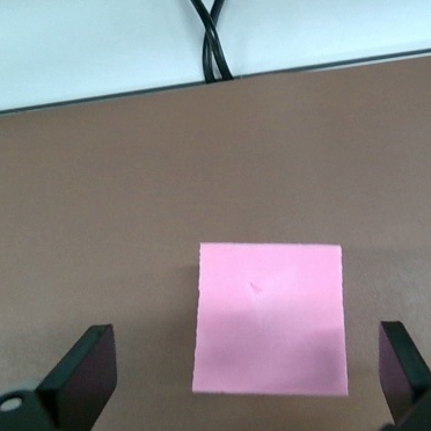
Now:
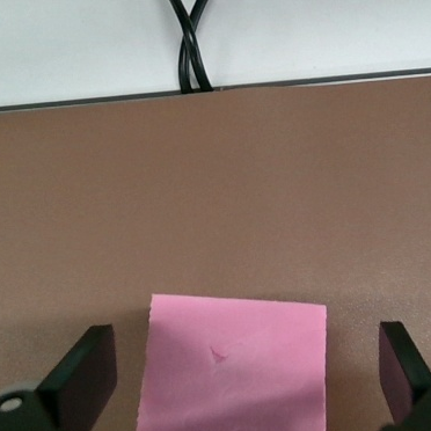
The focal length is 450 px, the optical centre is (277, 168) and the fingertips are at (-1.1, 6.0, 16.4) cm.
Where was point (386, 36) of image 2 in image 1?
[385, 22]
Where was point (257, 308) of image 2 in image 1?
[285, 250]
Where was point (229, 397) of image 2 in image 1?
[267, 322]
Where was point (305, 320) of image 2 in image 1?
[324, 258]
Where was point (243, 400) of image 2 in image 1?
[278, 325]
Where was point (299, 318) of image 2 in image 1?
[319, 256]
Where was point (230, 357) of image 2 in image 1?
[266, 289]
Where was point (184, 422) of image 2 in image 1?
[232, 349]
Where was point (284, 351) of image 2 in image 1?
[309, 283]
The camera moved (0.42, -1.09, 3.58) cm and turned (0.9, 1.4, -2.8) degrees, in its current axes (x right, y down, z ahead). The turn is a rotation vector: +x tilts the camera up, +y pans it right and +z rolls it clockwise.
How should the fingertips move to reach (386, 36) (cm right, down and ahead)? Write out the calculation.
Same point in image 1: (385, 22)
Lens distortion: small
Without the rotation = (385, 22) rotated by (-0.9, -1.4, 2.8) degrees = (380, 36)
Shift in x = 380 - 386 = -6 px, too small to triangulate
Depth: about 27.5 cm
Right of the camera = (x - centre x) * depth / focal length = (386 - 277) * 27.5 / 450 = 6.7 cm
Down from the camera = (y - centre y) * depth / focal length = (36 - 168) * 27.5 / 450 = -8.1 cm
Offset = (right, down, depth) - fingertips = (6.7, -8.1, 27.5) - (-1.1, 6.0, 16.4) = (7.8, -14.1, 11.1) cm
Between the fingers? no
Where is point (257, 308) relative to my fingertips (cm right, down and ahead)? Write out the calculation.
Same point in image 1: (285, 250)
Lens distortion: small
Without the rotation = (285, 250) rotated by (-0.9, -1.4, 2.8) degrees = (270, 257)
Shift in y = 257 - 308 = -51 px
Pixels from centre = 257 - 168 = 89 px
Depth = (focal length * move down - pixels from centre * move ahead) / shift = (450 * (-1.09) - 89 * 3.58) / (-51) = (-490.5 - 318.62) / (-51) = -809.12 / (-51) = 15.9 cm
Right of the camera = (x - centre x) * depth / focal length = (257 - 277) * 15.9 / 450 = -0.7 cm
Down from the camera = (y - centre y) * depth / focal length = (308 - 168) * 15.9 / 450 = 4.9 cm
Offset = (right, down, depth) - fingertips = (-0.7, 4.9, 15.9) - (-1.1, 6.0, 16.4) = (0.4, -1.1, -0.5) cm
Between the fingers? maybe
